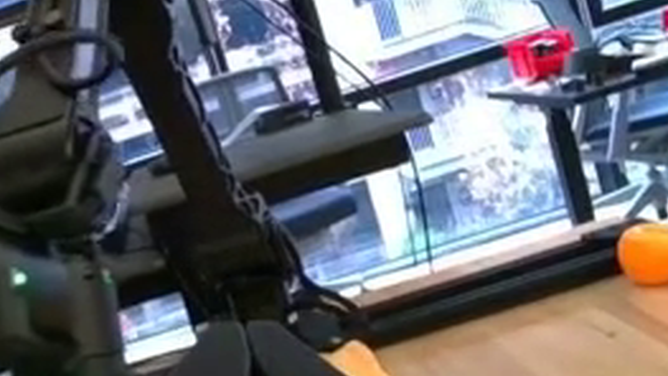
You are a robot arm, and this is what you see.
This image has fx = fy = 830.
What's the camera's distance to the spot at pixel (643, 186)?
About 12.8 feet.

What's the distance from my viewpoint to the spot at pixel (552, 123)?
About 11.1 feet.

Can you see whether the spot at pixel (450, 146) or the spot at pixel (1, 179) is farther from the camera?
The spot at pixel (450, 146).

